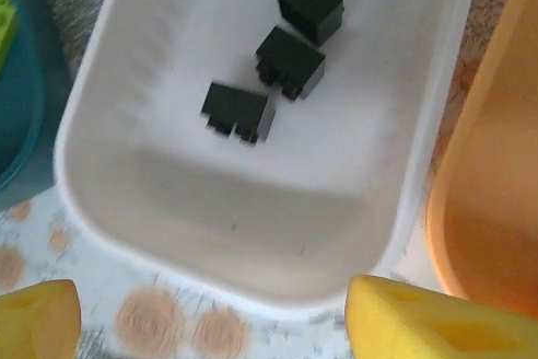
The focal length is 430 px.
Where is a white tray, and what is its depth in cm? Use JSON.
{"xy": [268, 224], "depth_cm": 23.7}
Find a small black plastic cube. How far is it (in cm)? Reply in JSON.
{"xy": [312, 6], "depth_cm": 22.3}
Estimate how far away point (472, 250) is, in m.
0.208
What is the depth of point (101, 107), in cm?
22.8
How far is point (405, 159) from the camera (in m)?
0.182
